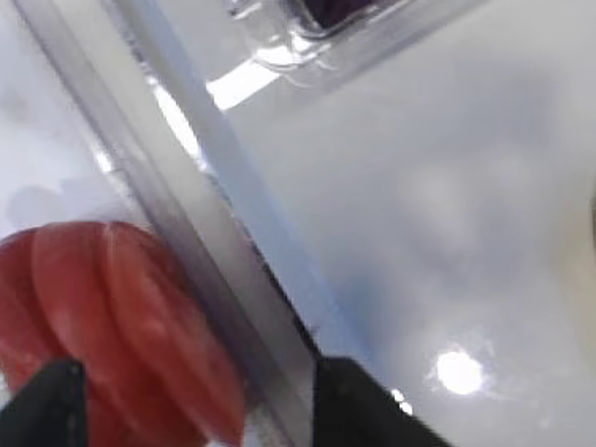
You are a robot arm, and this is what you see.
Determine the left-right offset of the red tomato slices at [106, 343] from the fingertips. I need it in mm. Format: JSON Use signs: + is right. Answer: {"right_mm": -24}
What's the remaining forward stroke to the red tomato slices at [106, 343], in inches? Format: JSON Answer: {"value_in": 3.1}
